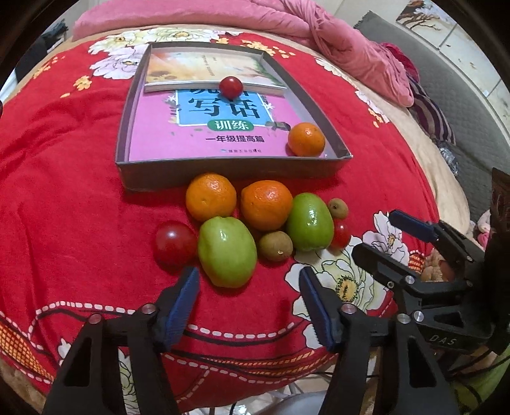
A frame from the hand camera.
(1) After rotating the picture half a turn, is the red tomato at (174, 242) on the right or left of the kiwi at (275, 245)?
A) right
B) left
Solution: A) right
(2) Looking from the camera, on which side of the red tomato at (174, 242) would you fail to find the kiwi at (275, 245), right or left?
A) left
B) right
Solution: A) left
